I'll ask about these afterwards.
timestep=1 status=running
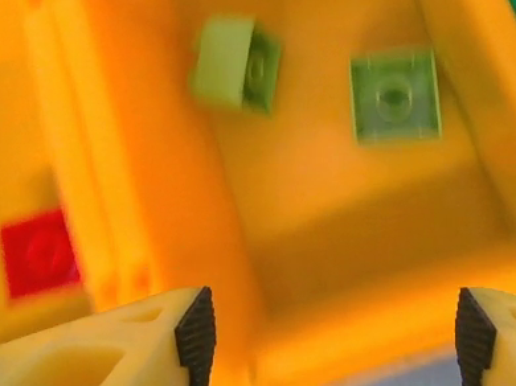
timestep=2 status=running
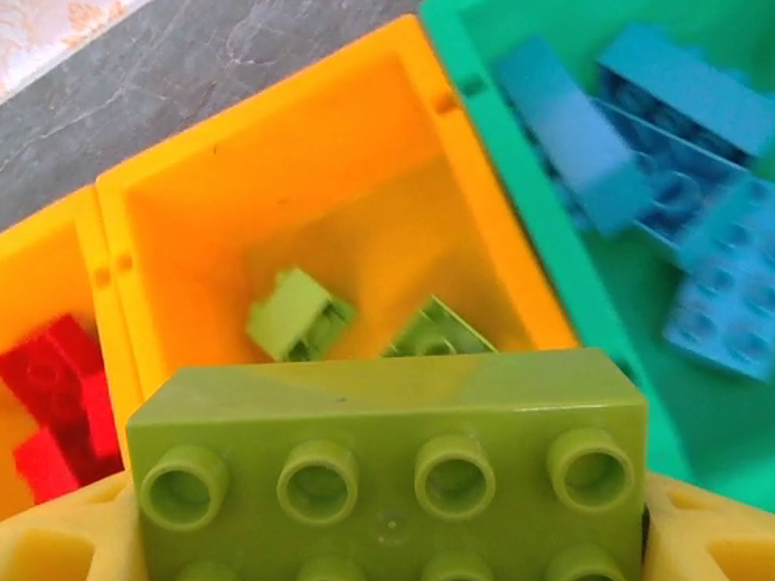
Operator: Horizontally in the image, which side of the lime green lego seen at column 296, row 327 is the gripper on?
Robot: right
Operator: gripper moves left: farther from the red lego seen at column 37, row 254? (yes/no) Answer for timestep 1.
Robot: no
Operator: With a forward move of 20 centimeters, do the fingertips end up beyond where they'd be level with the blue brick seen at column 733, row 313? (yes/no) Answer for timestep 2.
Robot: yes
